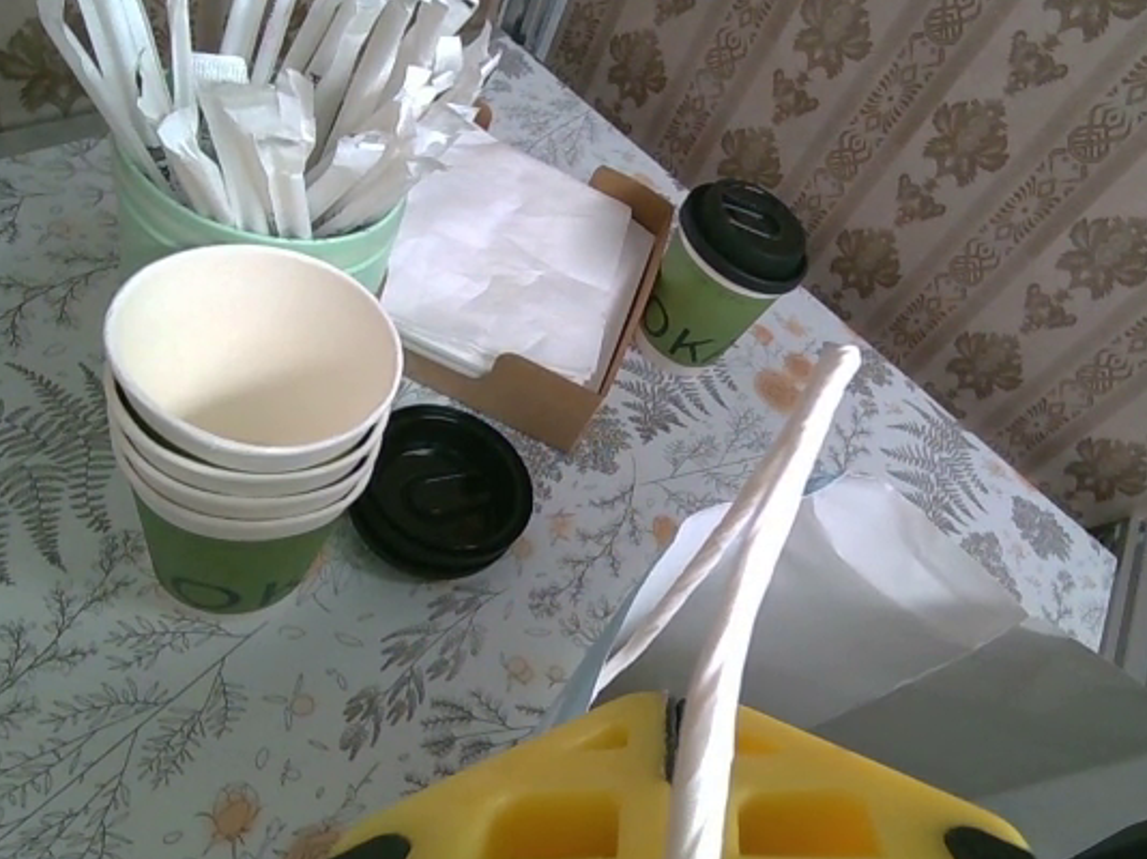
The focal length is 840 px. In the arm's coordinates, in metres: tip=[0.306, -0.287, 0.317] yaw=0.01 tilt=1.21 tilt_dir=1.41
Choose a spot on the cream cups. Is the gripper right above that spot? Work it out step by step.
Cream cups: at (248, 379)
Going straight down, the gripper lands: below the image
Gap right in the image ≈ -0.091 m
Gap up in the image ≈ 0.191 m
Image right, in the arm's axes = (cos(yaw), sin(yaw)) = (cos(0.01), sin(0.01)) = (1.000, 0.010)
Image up, in the arm's axes = (-sin(yaw), cos(yaw)) = (-0.010, 1.000)
Move = gap right * image right + gap up * image up = -0.091 * (1.000, 0.010) + 0.191 * (-0.010, 1.000) = (-0.093, 0.190) m
New position = tip + move = (0.306, -0.287) + (-0.093, 0.190) = (0.213, -0.097) m
Distance to move = sqrt((-0.093)^2 + 0.190^2) = 0.212 m
Lined up (within 0.02 m)? 0.212 >= 0.02, so no
